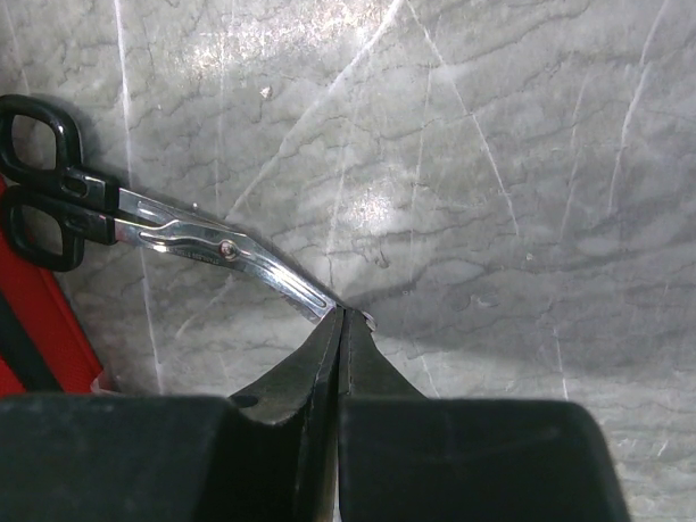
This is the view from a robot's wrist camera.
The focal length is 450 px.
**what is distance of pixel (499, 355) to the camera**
About 0.142 meters

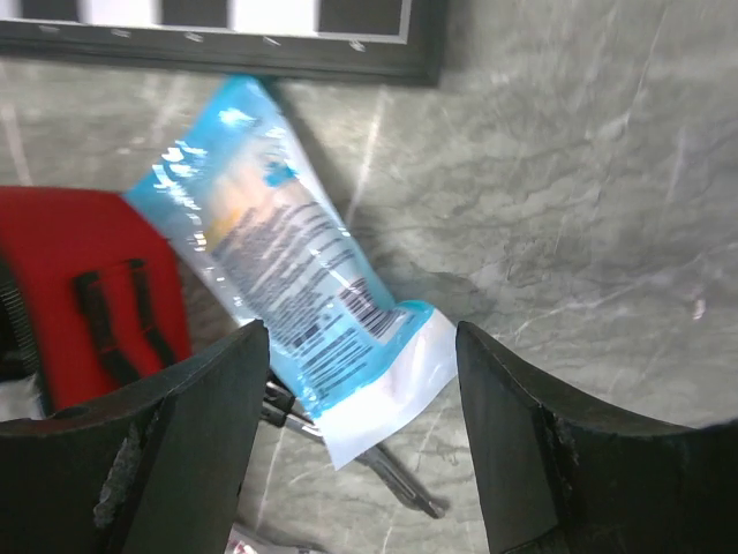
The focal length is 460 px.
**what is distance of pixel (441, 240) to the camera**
About 0.206 meters

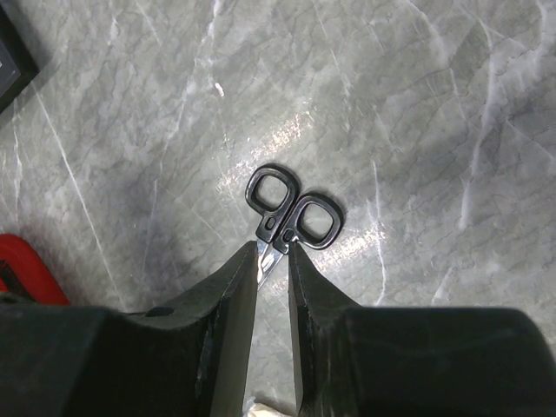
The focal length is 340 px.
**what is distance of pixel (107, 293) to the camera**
About 0.303 meters

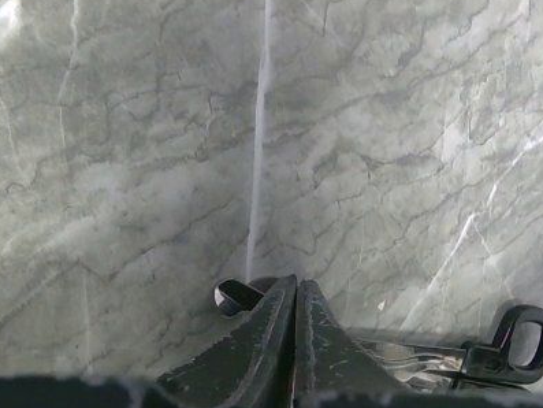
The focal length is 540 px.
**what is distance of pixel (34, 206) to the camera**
About 0.125 meters

